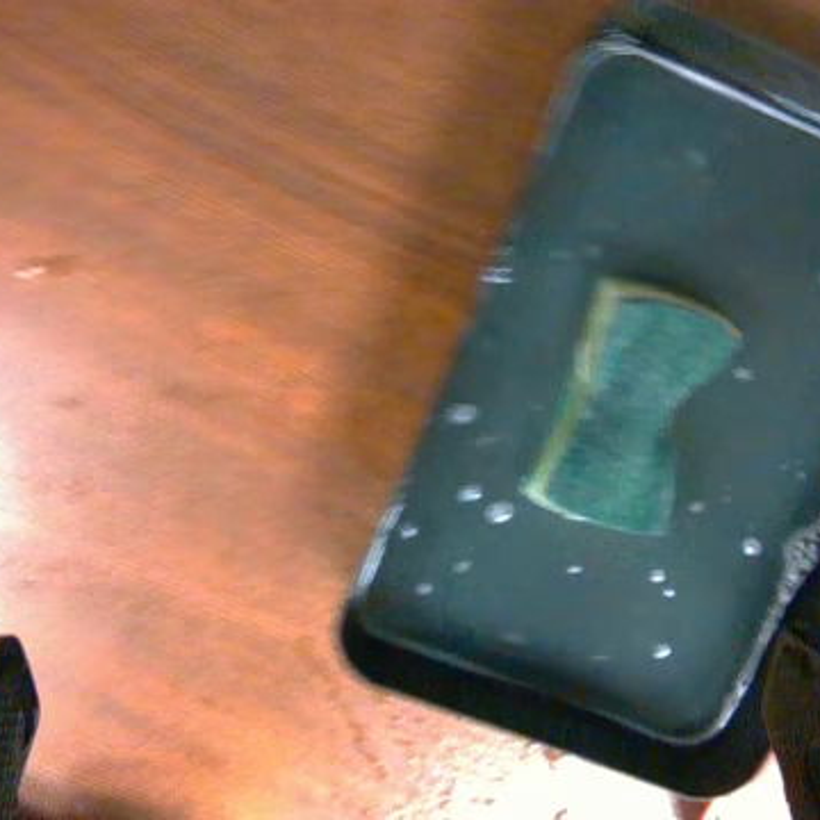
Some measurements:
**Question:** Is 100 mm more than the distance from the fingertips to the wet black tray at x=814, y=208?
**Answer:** no

